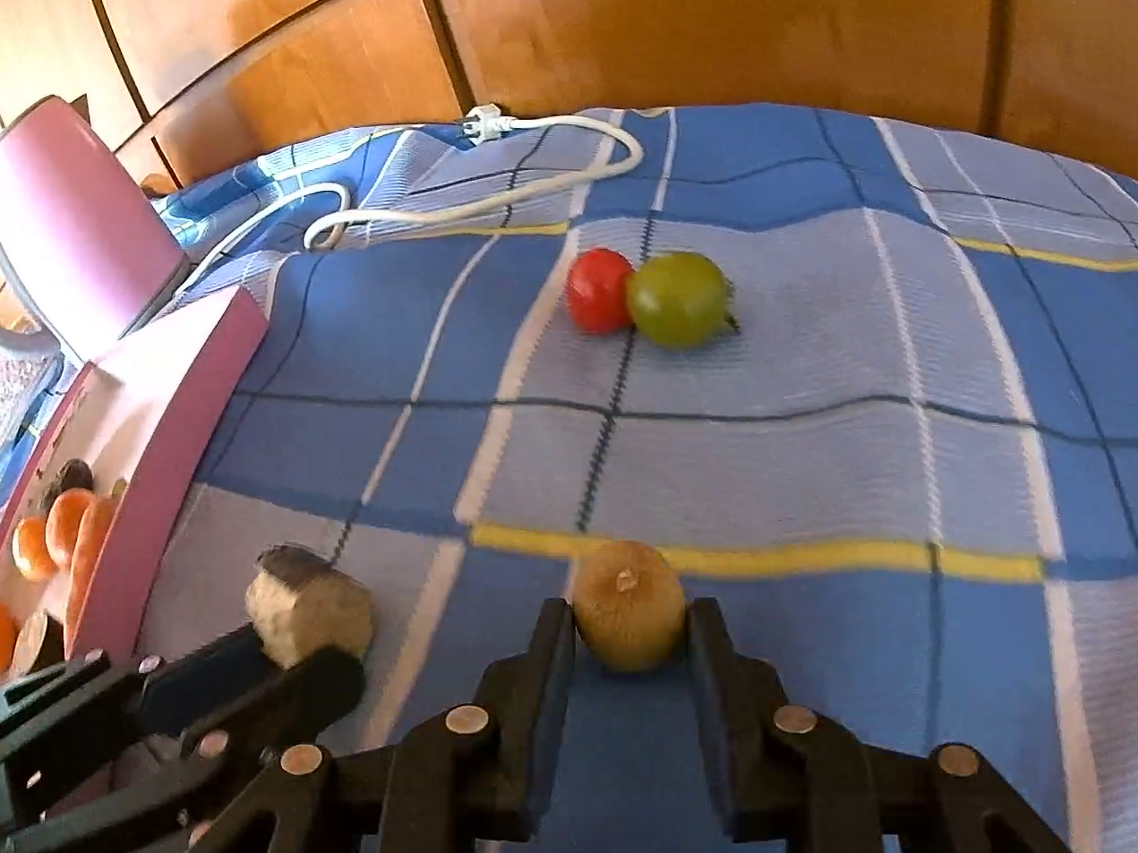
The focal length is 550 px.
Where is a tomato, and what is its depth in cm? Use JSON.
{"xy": [598, 288], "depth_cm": 18.1}
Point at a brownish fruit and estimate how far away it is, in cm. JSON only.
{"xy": [629, 604], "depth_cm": 10.9}
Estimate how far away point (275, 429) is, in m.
0.197
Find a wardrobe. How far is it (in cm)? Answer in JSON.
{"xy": [731, 13], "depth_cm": 26.4}
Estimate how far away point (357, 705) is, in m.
0.125
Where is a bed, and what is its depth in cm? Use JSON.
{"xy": [910, 452], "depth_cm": 14.4}
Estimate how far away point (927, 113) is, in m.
0.287
